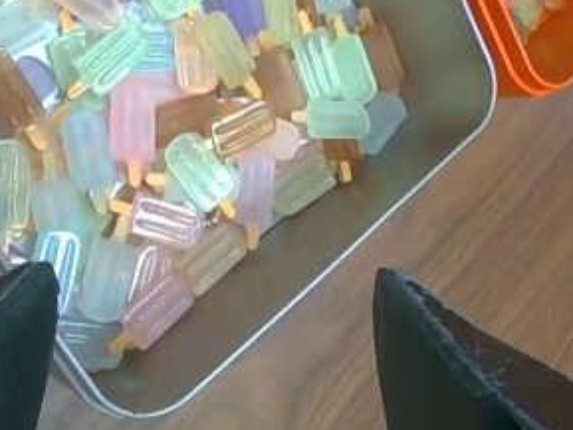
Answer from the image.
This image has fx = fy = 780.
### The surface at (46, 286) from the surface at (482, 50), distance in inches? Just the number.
7.7

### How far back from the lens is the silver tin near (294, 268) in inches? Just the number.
10.2

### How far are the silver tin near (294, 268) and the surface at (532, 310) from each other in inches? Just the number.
7.3

